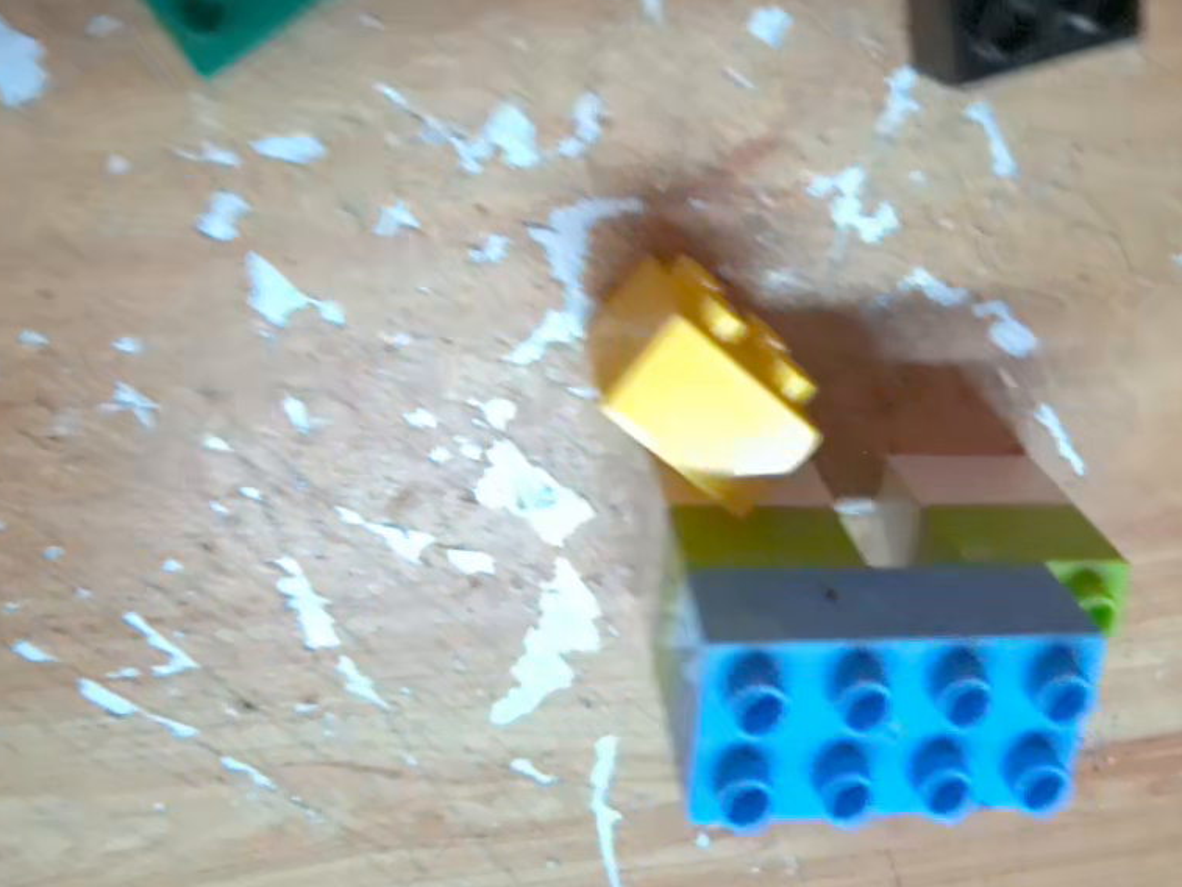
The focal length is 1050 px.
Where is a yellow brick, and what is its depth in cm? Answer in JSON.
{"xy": [701, 381], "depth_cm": 16.4}
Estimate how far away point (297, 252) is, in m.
0.178
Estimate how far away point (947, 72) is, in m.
0.168
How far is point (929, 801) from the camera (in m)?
0.164
